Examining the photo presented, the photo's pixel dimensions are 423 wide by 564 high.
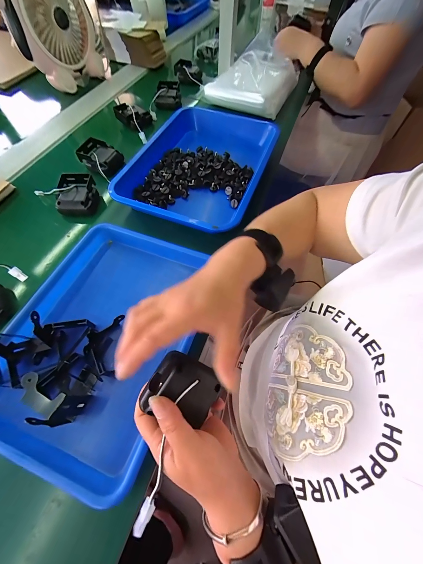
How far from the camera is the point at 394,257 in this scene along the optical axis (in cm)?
19.8

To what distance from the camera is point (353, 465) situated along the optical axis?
0.566 ft

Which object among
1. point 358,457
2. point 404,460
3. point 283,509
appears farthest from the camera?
point 283,509

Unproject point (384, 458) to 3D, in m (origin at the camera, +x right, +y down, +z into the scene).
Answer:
(0.126, 0.129, 0.162)

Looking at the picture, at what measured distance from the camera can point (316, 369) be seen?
0.232 meters

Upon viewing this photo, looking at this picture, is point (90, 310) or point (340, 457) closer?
point (340, 457)

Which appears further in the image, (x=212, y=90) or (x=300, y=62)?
(x=300, y=62)

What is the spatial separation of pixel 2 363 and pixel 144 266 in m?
0.232

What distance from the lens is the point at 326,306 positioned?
24.7cm

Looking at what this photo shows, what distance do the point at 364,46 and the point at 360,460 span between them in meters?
0.893

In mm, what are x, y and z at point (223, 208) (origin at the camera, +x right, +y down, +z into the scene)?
(26, -156, 472)

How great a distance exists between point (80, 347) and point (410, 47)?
114.2 cm

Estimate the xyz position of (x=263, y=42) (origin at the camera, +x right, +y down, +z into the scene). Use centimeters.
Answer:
(16.0, -73.2, 68.0)

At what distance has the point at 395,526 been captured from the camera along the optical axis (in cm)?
13.8

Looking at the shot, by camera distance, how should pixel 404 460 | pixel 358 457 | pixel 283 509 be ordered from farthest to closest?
1. pixel 283 509
2. pixel 358 457
3. pixel 404 460

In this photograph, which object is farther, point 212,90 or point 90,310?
point 212,90

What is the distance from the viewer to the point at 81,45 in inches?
26.74

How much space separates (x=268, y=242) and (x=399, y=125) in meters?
1.475

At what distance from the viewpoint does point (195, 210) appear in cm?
47.5

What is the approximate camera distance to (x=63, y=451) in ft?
0.852

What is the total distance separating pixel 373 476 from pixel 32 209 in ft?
2.173

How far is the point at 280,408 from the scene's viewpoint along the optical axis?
0.797ft

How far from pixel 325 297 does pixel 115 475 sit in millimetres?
311
